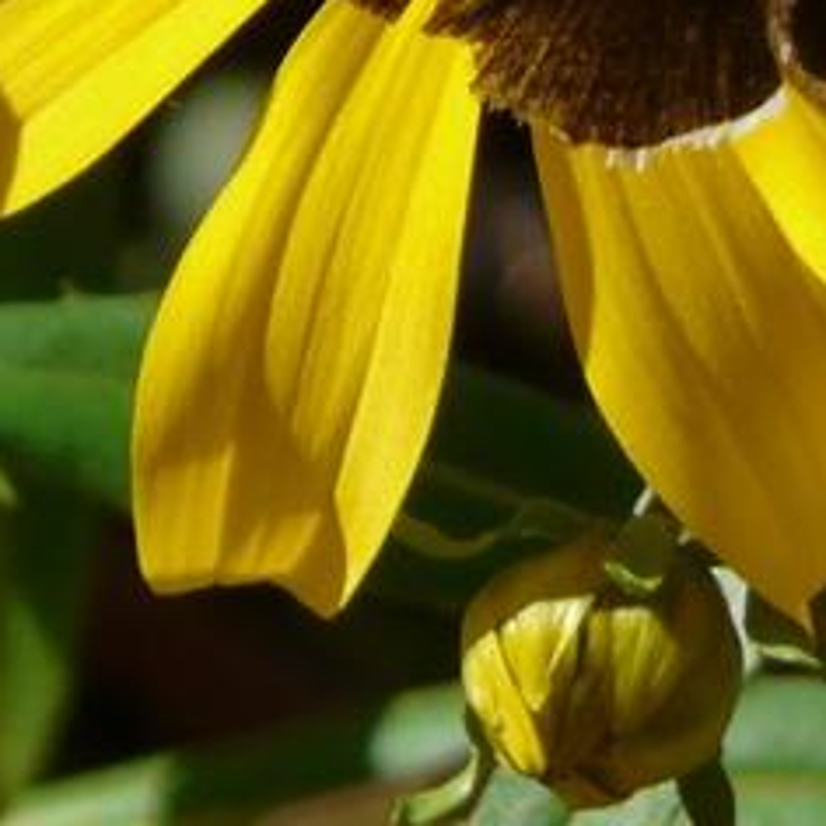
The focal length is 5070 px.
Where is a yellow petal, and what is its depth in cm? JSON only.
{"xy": [309, 320], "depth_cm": 16.6}
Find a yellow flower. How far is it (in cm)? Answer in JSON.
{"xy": [351, 187], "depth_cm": 16.9}
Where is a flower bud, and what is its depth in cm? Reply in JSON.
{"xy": [600, 673], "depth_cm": 15.7}
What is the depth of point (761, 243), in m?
0.17
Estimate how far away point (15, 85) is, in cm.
16.8
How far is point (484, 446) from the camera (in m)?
0.18
